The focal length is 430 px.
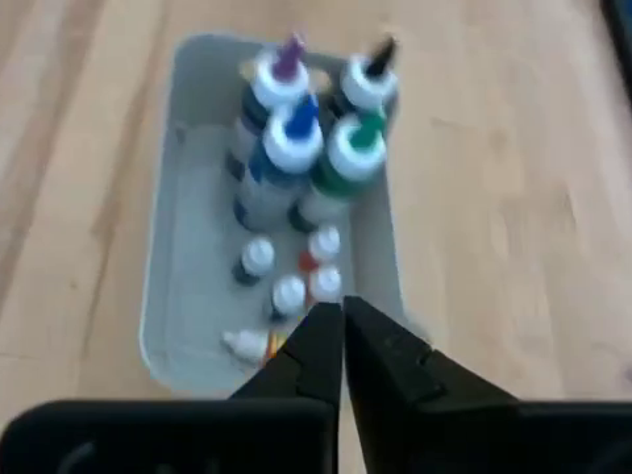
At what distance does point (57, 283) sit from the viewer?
0.788 feet

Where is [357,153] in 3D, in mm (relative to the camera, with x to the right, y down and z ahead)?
(21, -42, 216)

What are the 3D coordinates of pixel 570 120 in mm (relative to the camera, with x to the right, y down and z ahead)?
(259, -119, 442)

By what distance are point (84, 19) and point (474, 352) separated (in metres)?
0.377

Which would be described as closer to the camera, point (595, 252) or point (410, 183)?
point (410, 183)

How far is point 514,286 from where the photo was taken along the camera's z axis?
342 millimetres

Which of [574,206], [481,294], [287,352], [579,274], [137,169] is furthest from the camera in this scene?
[574,206]

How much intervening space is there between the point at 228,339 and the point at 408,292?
133 millimetres

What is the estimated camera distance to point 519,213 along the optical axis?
1.222ft

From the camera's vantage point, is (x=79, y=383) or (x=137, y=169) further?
(x=137, y=169)

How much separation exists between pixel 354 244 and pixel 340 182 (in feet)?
0.264

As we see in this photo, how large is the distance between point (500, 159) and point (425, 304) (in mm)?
167

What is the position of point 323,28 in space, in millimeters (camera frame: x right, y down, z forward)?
(6, -186, 381)

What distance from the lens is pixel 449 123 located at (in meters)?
0.387

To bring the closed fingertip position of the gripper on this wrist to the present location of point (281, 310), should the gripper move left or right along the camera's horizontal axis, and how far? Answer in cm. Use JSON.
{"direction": "left", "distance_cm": 2.8}

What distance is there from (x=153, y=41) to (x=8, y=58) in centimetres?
9.8

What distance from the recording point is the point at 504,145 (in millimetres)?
398

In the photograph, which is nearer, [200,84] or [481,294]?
[200,84]

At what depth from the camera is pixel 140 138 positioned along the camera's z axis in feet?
0.947

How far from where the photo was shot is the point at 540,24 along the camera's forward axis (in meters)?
0.488

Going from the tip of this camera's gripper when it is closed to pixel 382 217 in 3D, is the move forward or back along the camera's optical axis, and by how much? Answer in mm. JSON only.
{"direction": "forward", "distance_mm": 158}

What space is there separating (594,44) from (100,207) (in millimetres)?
561

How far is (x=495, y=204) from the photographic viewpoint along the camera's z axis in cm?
36.8

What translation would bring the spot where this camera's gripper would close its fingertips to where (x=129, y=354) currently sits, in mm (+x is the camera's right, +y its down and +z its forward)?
(-113, 49, 130)

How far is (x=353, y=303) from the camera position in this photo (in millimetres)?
101

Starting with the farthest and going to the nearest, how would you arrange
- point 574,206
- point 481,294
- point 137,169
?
point 574,206
point 481,294
point 137,169

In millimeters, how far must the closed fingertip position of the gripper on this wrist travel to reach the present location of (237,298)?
171
